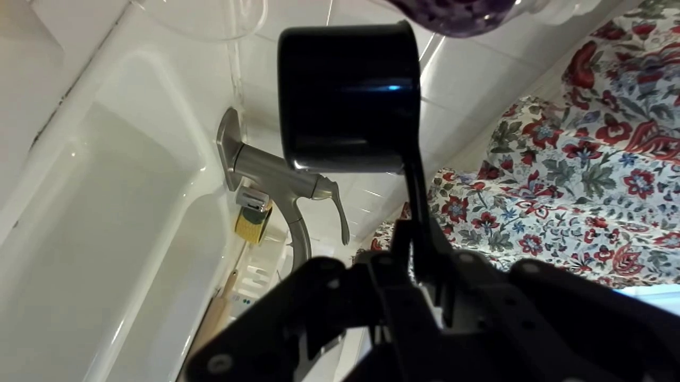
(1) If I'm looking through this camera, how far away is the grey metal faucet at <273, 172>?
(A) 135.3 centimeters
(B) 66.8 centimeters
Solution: (B) 66.8 centimeters
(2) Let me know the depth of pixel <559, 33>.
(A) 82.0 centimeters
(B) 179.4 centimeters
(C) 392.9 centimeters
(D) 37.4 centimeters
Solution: (D) 37.4 centimeters
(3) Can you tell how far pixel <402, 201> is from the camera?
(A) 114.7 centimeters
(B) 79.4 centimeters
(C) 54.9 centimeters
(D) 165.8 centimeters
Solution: (B) 79.4 centimeters
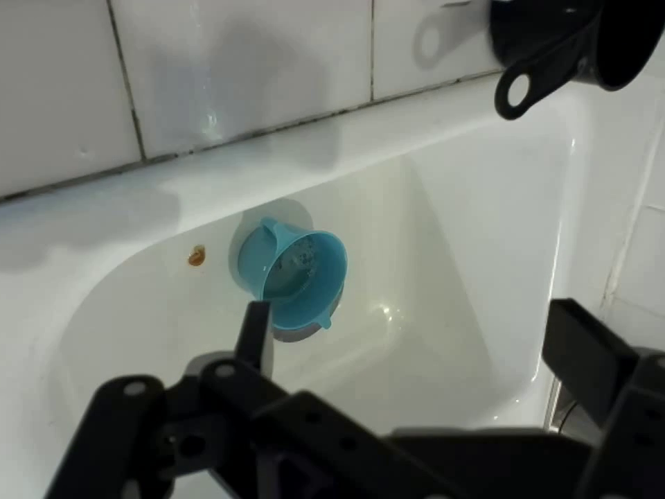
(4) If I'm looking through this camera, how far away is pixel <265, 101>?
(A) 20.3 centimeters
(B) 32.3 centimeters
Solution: (A) 20.3 centimeters
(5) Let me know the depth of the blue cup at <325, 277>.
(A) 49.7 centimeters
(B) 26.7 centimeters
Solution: (A) 49.7 centimeters
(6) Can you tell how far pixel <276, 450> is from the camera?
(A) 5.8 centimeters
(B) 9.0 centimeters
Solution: (B) 9.0 centimeters
